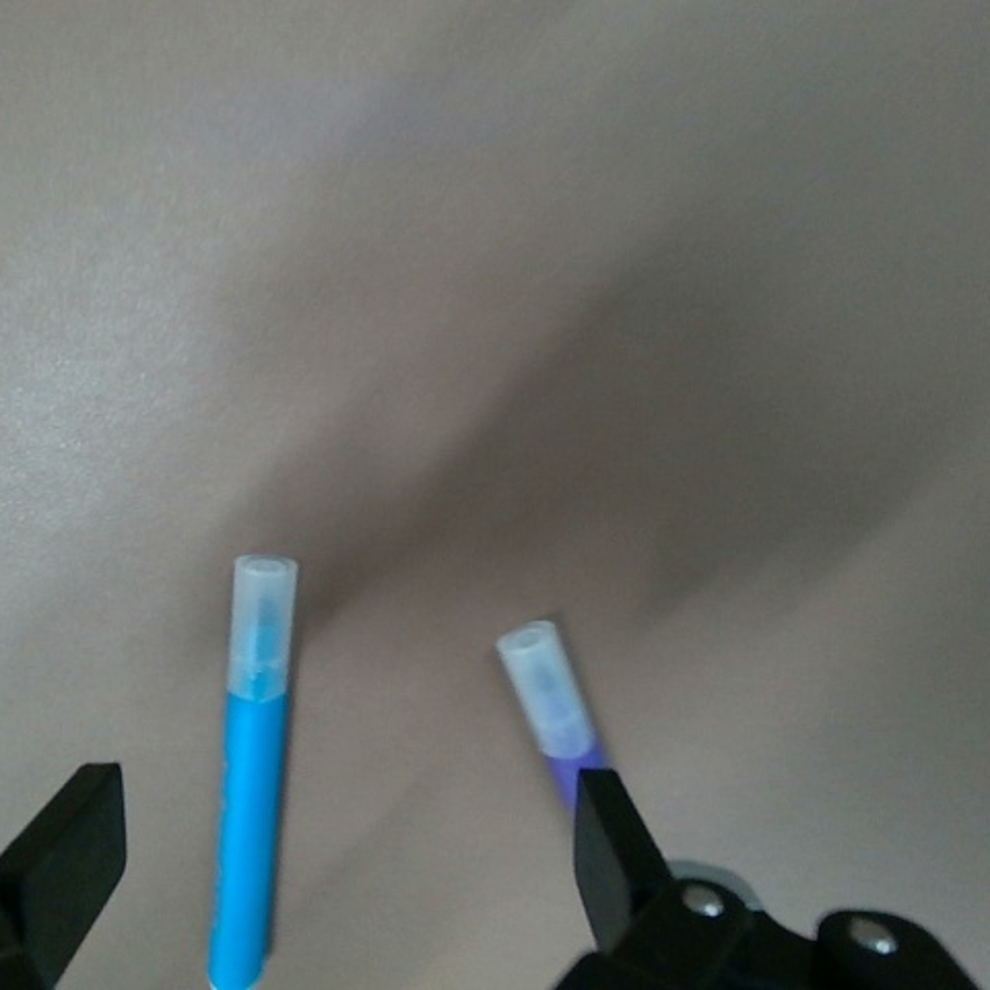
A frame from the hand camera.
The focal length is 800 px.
If the purple marker at <533, 650> is towed to the right on screen, is it being pulled toward the blue marker at <262, 578>? no
In a mirrored copy of this image, which would be further right, the blue marker at <262, 578> or the purple marker at <533, 650>? the blue marker
